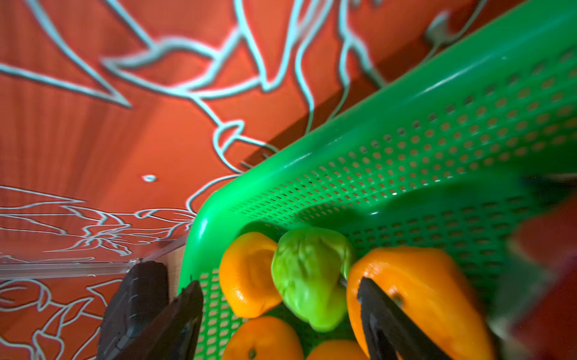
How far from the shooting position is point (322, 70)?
16.4 cm

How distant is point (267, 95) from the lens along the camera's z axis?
18.0 cm

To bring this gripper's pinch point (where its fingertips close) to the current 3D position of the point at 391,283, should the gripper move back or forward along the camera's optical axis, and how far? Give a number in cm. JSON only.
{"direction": "forward", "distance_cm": 2.6}

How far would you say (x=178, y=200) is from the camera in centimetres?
34.2

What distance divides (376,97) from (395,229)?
10.8 centimetres

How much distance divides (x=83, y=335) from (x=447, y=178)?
3.074 ft

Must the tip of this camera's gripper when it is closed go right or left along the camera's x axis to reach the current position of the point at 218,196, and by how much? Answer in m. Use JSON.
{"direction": "left", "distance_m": 0.066}

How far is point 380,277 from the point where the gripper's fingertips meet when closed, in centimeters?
6.7

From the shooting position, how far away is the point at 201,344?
0.638 feet

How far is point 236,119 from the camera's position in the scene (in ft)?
0.659

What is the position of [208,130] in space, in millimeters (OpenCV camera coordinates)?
(-78, -45, 210)

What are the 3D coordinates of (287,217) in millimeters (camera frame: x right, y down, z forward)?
(4, 40, 213)

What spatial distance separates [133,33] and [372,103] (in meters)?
0.153

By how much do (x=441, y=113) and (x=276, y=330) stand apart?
192 mm

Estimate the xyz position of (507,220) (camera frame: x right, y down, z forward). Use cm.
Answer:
(14.1, 2.5, 12.7)

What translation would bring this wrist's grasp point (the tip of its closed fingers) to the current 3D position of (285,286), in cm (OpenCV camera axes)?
(0.1, 2.8, 6.0)

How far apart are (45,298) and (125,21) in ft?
2.727

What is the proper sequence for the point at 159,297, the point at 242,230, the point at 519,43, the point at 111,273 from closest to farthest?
the point at 519,43
the point at 242,230
the point at 159,297
the point at 111,273

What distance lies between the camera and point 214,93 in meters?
0.172

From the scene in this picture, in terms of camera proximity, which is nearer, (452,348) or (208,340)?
(452,348)

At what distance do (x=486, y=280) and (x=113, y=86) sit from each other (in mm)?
290

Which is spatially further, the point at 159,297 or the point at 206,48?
the point at 159,297

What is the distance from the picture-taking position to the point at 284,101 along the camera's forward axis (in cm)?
18.7

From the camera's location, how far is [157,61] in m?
0.145

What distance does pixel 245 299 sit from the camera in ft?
0.591

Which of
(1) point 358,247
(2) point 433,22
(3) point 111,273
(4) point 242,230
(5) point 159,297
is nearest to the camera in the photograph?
(2) point 433,22
